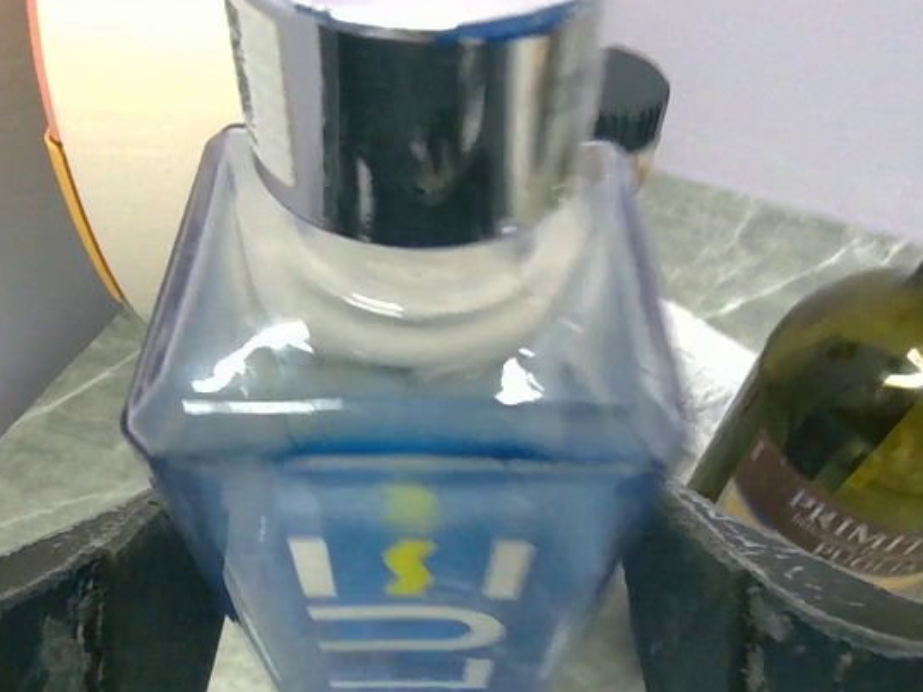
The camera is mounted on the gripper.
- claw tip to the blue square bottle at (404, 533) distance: 5.5 centimeters
